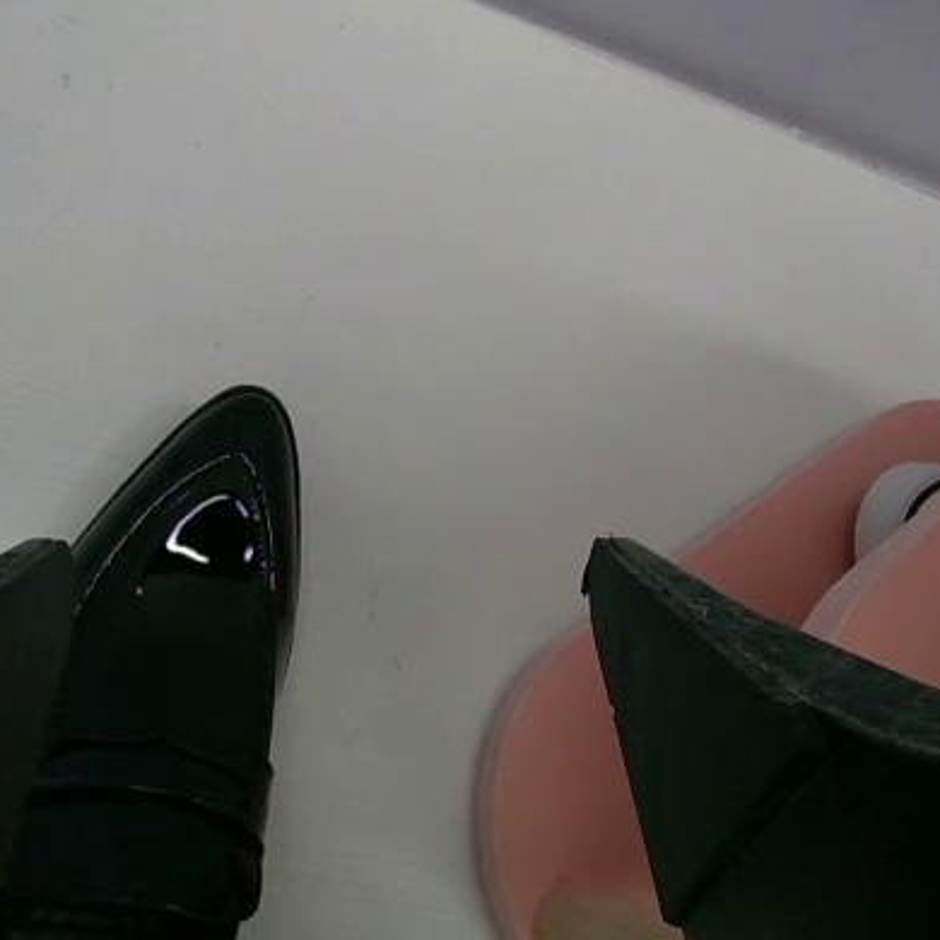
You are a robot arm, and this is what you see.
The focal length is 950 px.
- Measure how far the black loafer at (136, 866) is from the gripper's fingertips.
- approx. 6.1 in
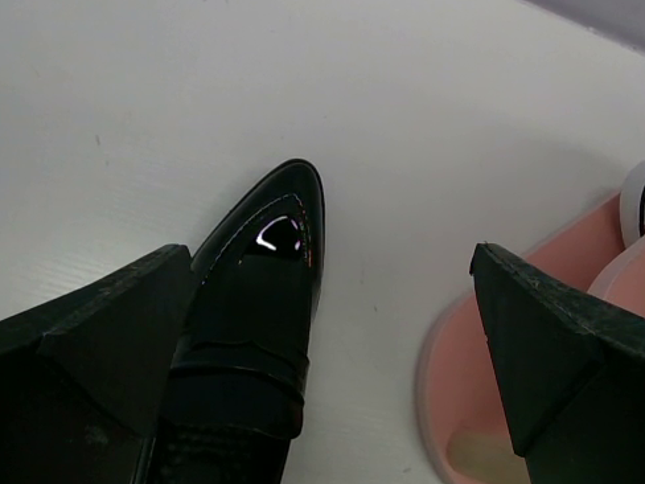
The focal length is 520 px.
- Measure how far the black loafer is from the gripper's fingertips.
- approx. 6.3 in
